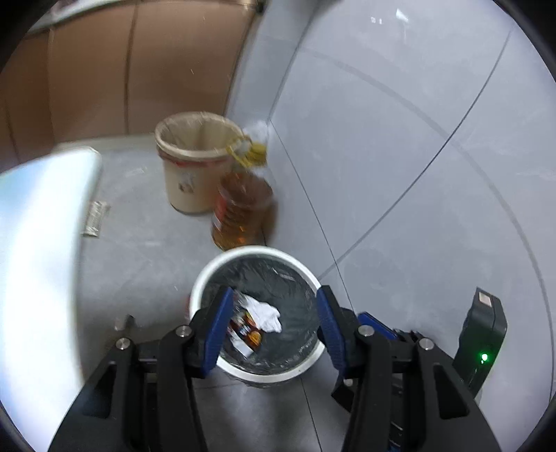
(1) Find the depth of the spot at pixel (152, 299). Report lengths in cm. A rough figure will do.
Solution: 51 centimeters
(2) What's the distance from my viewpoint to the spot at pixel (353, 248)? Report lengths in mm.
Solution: 358 millimeters
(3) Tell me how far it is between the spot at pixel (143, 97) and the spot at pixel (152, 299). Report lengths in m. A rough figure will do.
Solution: 0.78 meters
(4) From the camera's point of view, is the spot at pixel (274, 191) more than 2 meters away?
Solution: no
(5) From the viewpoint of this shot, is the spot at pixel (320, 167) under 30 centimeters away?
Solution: no
